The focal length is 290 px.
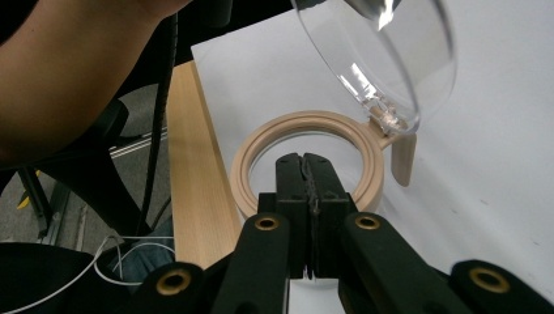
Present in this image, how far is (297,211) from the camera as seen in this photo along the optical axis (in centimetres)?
7.8

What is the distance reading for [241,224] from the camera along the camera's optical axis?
0.251 meters

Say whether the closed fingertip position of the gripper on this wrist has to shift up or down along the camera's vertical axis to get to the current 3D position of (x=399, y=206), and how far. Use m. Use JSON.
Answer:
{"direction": "down", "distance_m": 0.031}

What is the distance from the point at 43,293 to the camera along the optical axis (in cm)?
22.0

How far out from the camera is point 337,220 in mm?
76

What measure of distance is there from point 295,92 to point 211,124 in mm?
108

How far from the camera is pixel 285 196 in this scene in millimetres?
80

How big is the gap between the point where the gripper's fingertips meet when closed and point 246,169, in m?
0.048

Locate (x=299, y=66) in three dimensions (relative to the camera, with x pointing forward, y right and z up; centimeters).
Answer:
(35.5, 2.9, 11.3)

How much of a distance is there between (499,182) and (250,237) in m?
0.228

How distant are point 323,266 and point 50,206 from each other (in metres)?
1.466

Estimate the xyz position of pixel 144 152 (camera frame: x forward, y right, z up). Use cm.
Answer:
(126.6, -59.0, 1.9)

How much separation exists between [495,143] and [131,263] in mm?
371

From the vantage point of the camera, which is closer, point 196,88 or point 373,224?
point 373,224

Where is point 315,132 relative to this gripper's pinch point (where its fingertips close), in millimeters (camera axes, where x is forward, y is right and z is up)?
(56, 14, 21)

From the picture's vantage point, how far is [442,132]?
251mm

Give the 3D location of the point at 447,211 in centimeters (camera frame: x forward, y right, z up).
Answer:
(20.7, 12.6, -4.0)

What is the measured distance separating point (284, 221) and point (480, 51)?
34.5cm

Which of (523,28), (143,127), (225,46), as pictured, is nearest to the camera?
(523,28)

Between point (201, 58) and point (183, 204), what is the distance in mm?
234

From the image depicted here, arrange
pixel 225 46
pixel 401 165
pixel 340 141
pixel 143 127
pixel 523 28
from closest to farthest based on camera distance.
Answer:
pixel 340 141 < pixel 401 165 < pixel 523 28 < pixel 225 46 < pixel 143 127

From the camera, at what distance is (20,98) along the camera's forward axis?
0.223m

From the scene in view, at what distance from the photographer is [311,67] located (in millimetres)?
347

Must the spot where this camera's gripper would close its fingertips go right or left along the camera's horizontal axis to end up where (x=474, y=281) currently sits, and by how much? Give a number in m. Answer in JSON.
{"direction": "right", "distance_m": 0.028}

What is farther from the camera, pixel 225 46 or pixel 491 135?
pixel 225 46

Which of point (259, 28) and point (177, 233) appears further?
point (259, 28)

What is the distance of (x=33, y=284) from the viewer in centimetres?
22.5
